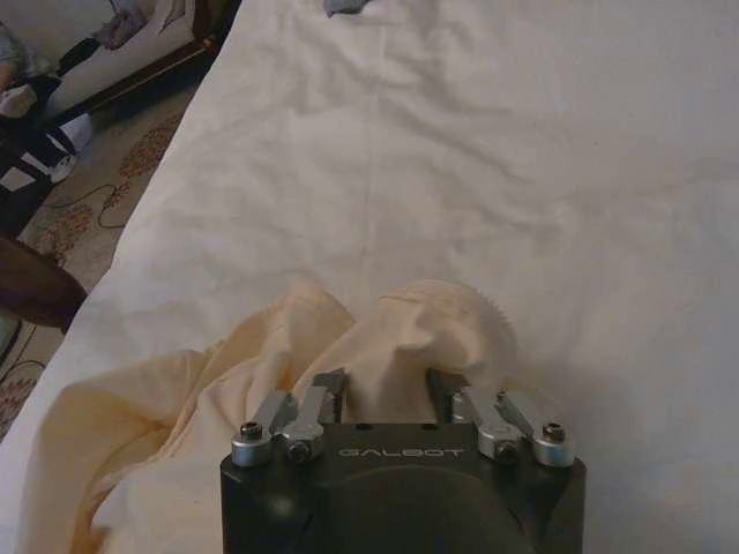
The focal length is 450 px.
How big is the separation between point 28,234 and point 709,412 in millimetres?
3231

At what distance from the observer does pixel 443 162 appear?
41.7 centimetres

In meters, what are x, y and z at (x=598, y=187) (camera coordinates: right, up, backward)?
(0.173, 0.069, -0.331)

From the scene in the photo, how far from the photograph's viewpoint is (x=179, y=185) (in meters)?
0.61

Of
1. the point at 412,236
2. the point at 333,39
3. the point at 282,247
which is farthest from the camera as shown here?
the point at 333,39

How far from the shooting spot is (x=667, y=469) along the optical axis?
0.22 metres

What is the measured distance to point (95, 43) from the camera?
3160mm

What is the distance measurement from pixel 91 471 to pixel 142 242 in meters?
0.37

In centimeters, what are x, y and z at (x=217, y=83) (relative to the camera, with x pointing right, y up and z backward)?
(-26.5, 35.7, -81.5)

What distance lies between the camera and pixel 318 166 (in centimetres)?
49.8

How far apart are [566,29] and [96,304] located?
61.2 cm

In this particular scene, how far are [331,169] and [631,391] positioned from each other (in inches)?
13.71

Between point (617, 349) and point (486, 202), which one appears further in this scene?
point (486, 202)

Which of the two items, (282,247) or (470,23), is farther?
(470,23)

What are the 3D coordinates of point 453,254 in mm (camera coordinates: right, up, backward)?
(70, 21, -356)

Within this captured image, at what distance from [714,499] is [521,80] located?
0.38 meters

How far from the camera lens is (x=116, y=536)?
241 mm

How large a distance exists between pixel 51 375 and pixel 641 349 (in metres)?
0.56

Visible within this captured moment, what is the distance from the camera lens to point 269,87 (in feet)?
2.25

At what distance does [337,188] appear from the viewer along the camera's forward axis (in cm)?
46.1

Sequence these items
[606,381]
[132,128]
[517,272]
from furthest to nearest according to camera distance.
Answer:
[132,128]
[517,272]
[606,381]

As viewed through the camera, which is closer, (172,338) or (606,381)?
(606,381)

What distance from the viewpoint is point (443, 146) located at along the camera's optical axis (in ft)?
1.41
